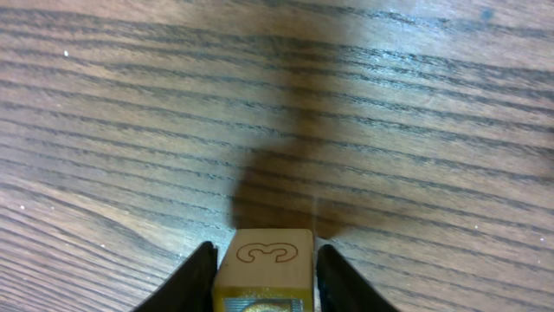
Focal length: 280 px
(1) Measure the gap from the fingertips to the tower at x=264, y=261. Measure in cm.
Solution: 1.0 cm.
